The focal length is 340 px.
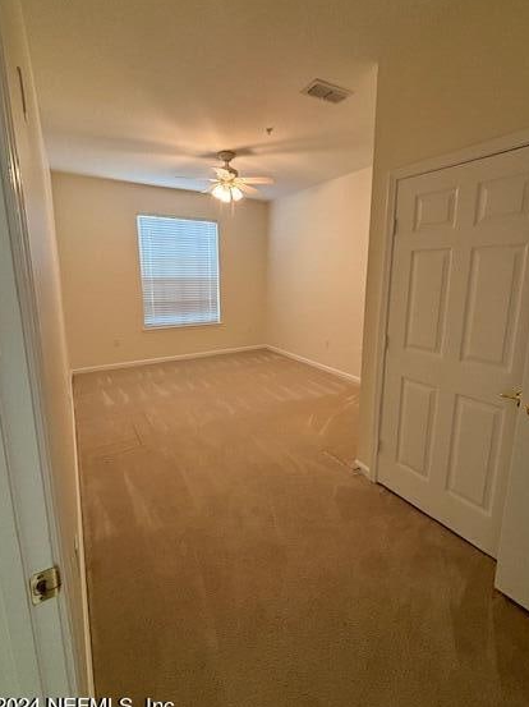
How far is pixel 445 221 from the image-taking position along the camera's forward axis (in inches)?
68.2

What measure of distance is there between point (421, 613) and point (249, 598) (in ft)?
2.53

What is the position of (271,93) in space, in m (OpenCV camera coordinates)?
(0.05, -1.88, 2.32)

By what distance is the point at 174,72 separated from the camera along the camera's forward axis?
2.10 meters

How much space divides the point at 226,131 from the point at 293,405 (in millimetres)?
2815

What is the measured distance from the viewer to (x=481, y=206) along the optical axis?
1.58 m

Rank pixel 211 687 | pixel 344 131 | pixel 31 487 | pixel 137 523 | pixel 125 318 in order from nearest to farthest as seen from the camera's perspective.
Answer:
pixel 31 487
pixel 211 687
pixel 137 523
pixel 344 131
pixel 125 318

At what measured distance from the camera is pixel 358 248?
4306 millimetres

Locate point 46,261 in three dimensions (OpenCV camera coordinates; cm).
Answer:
(-109, -47, 171)

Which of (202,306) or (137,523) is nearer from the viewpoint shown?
(137,523)

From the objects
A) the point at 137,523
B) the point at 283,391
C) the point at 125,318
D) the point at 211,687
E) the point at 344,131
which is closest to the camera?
the point at 211,687

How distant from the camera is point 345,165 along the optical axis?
3.90m

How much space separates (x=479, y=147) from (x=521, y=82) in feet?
0.87

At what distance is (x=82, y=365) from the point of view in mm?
5003

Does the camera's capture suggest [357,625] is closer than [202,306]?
Yes

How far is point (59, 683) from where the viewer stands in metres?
0.67

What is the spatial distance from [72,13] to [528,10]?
212 centimetres

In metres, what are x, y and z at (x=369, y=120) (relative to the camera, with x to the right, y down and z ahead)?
(0.89, -1.97, 2.70)

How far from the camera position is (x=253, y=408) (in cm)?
375

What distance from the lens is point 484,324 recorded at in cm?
165

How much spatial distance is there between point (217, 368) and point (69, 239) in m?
2.68

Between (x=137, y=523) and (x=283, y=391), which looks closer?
(x=137, y=523)

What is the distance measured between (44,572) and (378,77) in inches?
106
